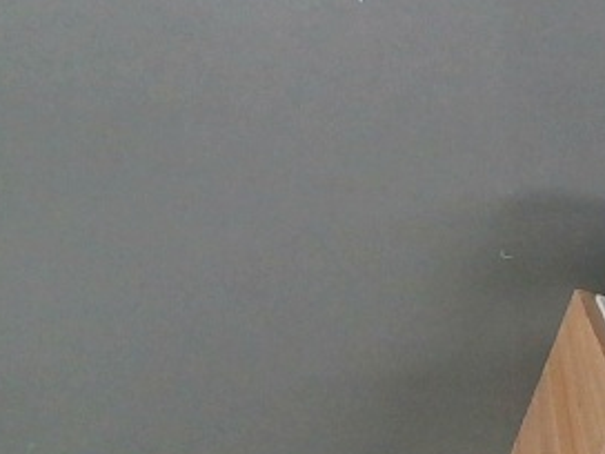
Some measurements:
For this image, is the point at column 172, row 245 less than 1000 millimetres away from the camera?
yep

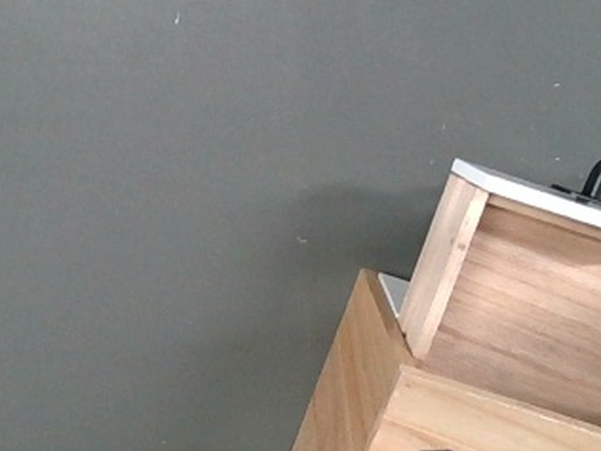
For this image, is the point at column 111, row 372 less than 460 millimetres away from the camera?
nope

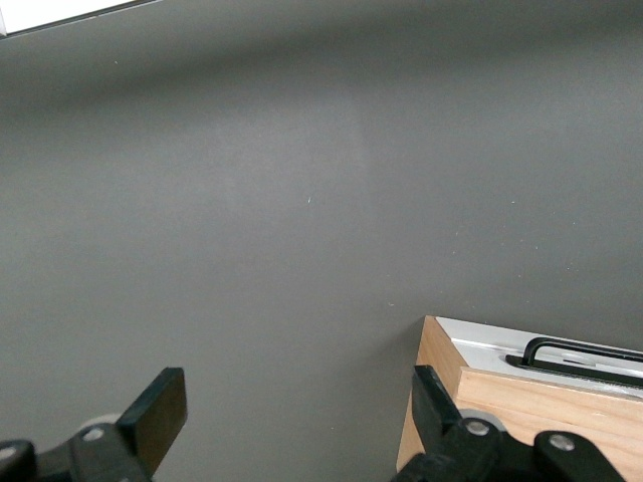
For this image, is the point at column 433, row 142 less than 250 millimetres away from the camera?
nope

